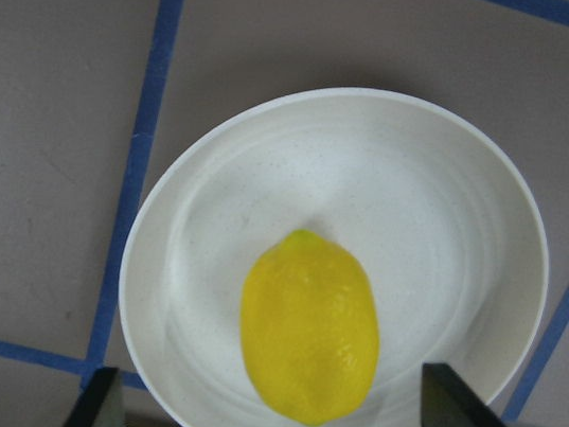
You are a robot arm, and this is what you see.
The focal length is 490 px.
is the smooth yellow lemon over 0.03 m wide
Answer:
yes
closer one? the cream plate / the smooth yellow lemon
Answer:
the smooth yellow lemon
